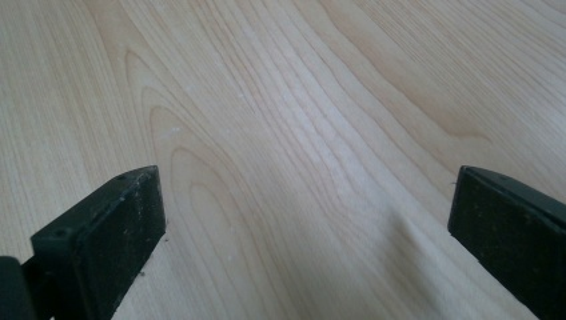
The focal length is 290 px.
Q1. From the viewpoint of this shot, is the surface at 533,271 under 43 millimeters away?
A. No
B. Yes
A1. A.

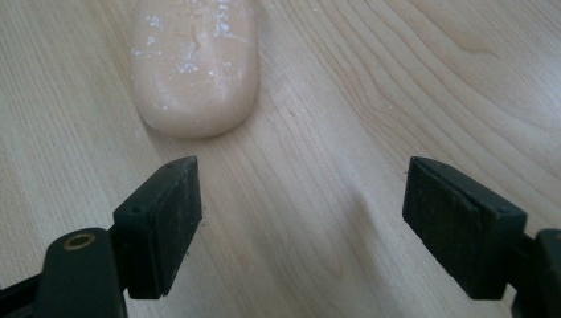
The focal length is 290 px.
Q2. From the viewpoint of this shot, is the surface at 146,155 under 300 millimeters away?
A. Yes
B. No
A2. A.

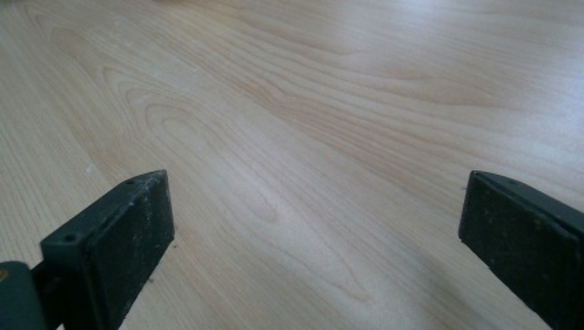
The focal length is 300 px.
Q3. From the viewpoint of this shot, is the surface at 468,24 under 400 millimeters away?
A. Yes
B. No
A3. A.

